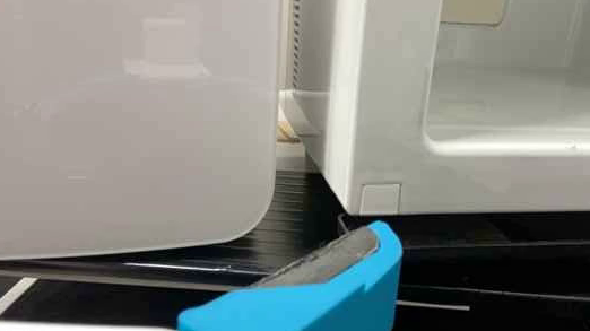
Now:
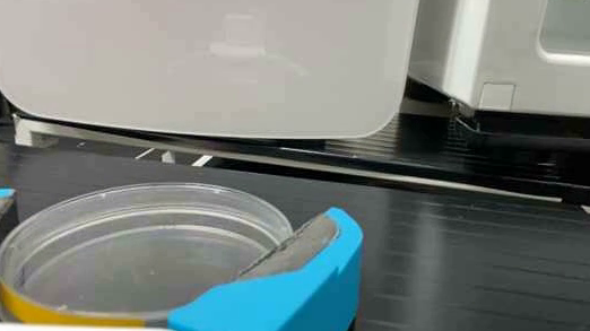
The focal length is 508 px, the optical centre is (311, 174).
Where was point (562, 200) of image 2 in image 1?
[470, 308]
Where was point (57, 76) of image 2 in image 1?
out of view
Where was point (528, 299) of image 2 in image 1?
out of view
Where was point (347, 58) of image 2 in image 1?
[195, 157]
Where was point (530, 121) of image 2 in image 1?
[424, 221]
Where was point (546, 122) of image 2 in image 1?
[443, 221]
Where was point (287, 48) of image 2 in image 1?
[114, 150]
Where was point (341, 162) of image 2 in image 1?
[206, 278]
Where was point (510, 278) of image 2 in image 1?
out of view
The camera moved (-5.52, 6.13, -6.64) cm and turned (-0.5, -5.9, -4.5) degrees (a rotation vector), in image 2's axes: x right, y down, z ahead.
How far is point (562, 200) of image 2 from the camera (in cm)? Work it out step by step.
Same point in image 1: (470, 308)
Lens distortion: small
Corrected for the turn = (470, 308) rotated by (0.5, 5.9, 4.5) degrees = (518, 323)
Disparity in y = 323 - 200 = 123 px
Pixels from centre = 323 - 174 = 149 px
Depth = (focal length · move down - pixels from centre · move ahead) / disparity = (508 · 6.13 - 149 · (-6.64)) / 123 = (3114.04 - (-989.36)) / 123 = 4103.4 / 123 = 33.4 cm
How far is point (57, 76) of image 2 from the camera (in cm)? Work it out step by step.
Same point in image 1: out of view, so can't triangulate
Depth ≈ 34.6 cm
